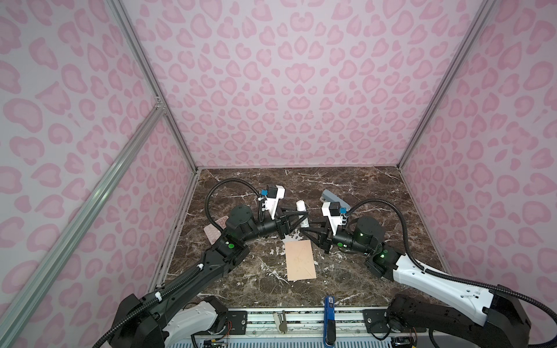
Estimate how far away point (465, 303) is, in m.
0.438
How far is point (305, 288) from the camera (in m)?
0.825
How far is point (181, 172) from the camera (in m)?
1.152
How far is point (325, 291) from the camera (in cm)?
81.6
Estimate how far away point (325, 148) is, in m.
1.184
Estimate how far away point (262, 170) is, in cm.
122.2
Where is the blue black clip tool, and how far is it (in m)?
(329, 334), 0.709 m
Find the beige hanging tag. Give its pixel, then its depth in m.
(281, 323), 0.726 m
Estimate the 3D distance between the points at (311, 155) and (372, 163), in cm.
36.6
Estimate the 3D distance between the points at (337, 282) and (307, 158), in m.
0.662
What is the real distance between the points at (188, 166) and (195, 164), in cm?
4.4
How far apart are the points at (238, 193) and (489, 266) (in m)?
1.048
